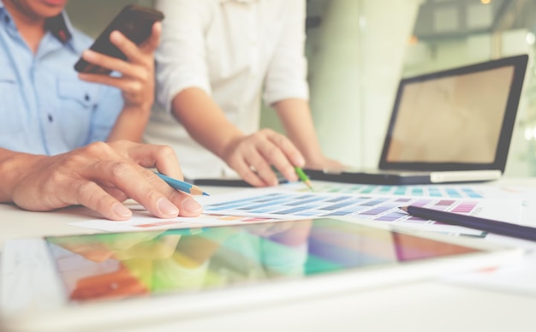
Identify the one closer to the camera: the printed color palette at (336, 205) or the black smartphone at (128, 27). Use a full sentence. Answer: Comparing the printed color palette at (336, 205) and the black smartphone at (128, 27), the smaller distance from the camera belongs to the printed color palette.
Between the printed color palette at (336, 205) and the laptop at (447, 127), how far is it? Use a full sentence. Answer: As the crow flies, the laptop at (447, 127) to the printed color palette at (336, 205) is 38.7 cm.
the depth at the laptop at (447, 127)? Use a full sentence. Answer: The laptop at (447, 127) appears at a camera distance of 95.1 cm.
